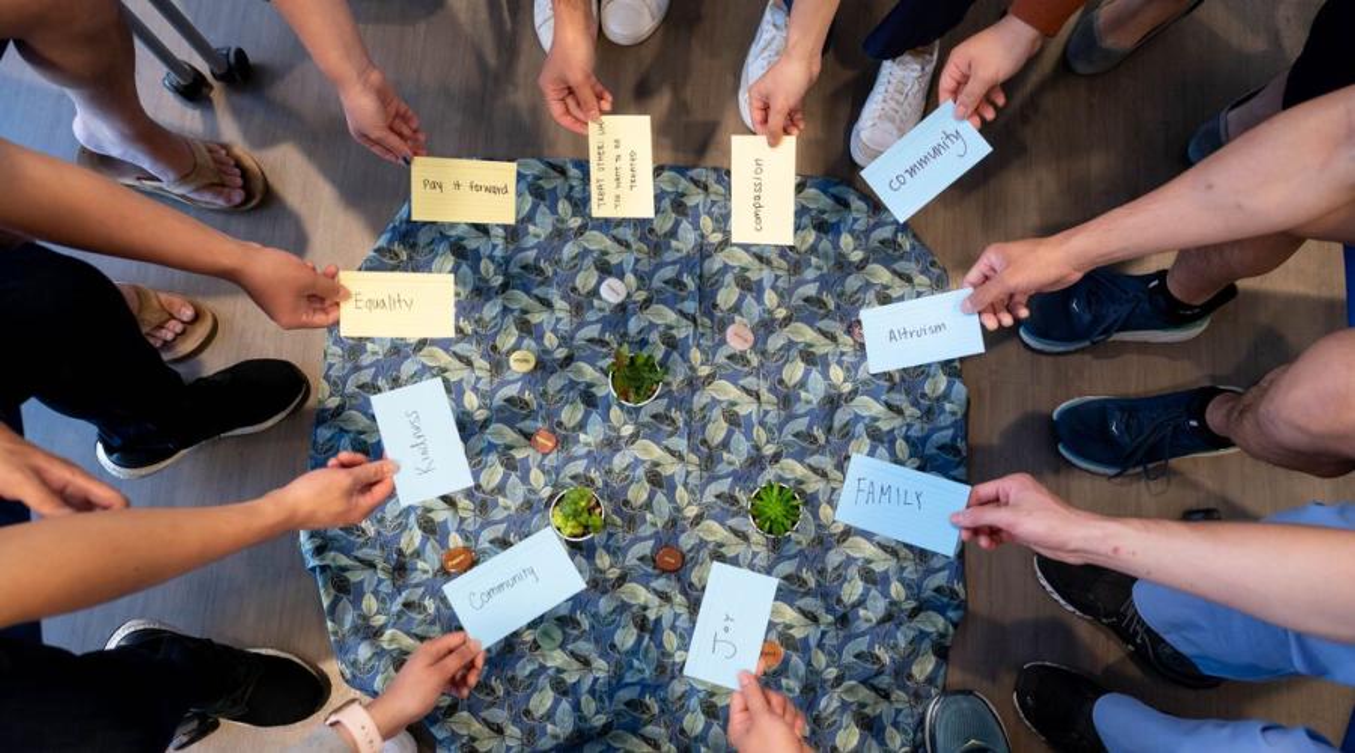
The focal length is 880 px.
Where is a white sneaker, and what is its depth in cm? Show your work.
Pixel: (893, 103)
Edges: (857, 163), (932, 42)
Apparent size = √((932 − 857)² + (163 − 42)²) = 142 px
True size ≈ 18.0 cm
Depth = focal length × true size ÷ apparent size = 880 × 18.0 ÷ 142 = 111.5 cm
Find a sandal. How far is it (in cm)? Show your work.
Pixel: (188, 179)
Edges: (76, 163), (267, 182)
Apparent size = √((267 − 76)² + (182 − 163)²) = 192 px
True size ≈ 24.1 cm
Depth = focal length × true size ÷ apparent size = 880 × 24.1 ÷ 192 = 110.5 cm
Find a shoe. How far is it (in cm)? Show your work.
Pixel: (237, 673)
Edges: (116, 631), (321, 707)
Apparent size = √((321 − 116)² + (707 − 631)²) = 219 px
True size ≈ 24.9 cm
Depth = focal length × true size ÷ apparent size = 880 × 24.9 ÷ 219 = 100.1 cm
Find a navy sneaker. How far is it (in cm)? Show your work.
Pixel: (214, 416)
Edges: (104, 469), (303, 374)
Apparent size = √((303 − 104)² + (469 − 374)²) = 221 px
True size ≈ 26.3 cm
Depth = focal length × true size ÷ apparent size = 880 × 26.3 ÷ 221 = 104.7 cm
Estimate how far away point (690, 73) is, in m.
1.186
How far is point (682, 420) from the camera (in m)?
1.033
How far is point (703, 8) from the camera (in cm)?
120.3
